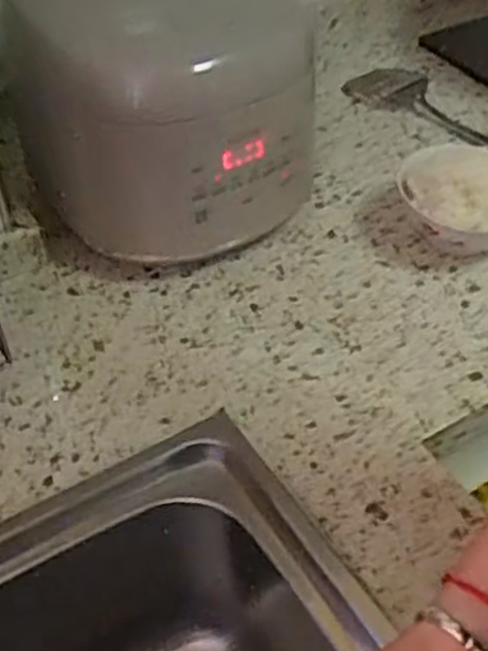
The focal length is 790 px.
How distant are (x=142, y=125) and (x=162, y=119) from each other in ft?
0.054

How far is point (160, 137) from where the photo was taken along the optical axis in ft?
1.985

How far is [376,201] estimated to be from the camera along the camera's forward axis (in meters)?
0.796

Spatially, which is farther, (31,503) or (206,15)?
(206,15)

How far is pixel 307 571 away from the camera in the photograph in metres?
0.514

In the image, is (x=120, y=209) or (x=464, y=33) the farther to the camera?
(x=464, y=33)

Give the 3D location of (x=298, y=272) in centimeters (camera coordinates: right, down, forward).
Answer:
(5.0, -4.8, 72.3)

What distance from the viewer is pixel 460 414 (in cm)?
60.5

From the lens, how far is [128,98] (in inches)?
22.62

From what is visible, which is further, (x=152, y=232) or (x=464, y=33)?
(x=464, y=33)

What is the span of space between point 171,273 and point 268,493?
252 millimetres

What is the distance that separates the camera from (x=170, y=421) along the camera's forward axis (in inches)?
23.66

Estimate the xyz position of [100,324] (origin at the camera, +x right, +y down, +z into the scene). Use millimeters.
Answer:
(-121, 0, 676)

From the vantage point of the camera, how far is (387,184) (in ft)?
2.679

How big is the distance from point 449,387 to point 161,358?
23.2cm

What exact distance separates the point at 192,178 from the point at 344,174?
25.0 centimetres

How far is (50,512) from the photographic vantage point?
54.6cm

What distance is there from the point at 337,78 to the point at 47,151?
42.8 centimetres

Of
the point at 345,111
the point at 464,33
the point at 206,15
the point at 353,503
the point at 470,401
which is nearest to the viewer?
the point at 353,503

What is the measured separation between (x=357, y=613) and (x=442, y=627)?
0.557 ft

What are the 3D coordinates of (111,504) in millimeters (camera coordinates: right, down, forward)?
(-91, 125, 555)

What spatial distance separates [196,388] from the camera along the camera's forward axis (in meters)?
0.625

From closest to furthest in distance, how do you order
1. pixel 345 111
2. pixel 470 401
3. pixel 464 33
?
1. pixel 470 401
2. pixel 345 111
3. pixel 464 33
